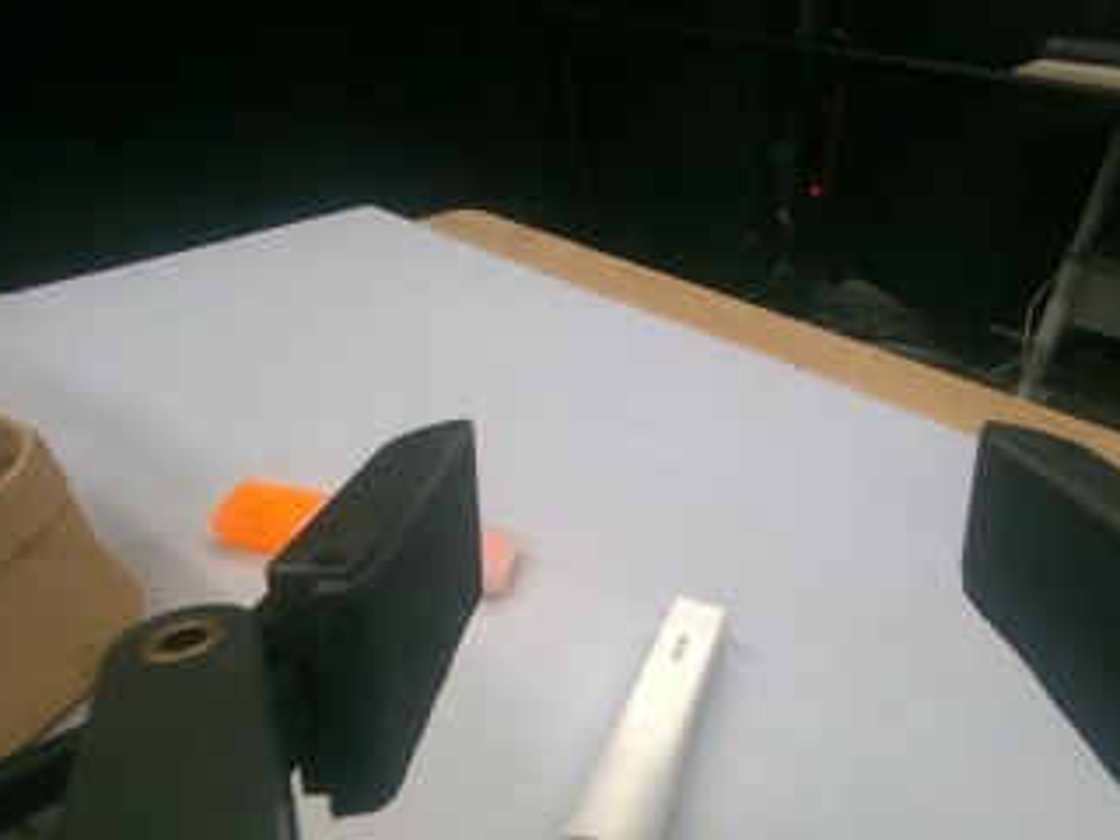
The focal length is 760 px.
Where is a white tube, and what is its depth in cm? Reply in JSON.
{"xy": [628, 799], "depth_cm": 18.9}
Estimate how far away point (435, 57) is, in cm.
128.0
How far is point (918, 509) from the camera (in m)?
0.33
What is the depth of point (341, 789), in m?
0.07
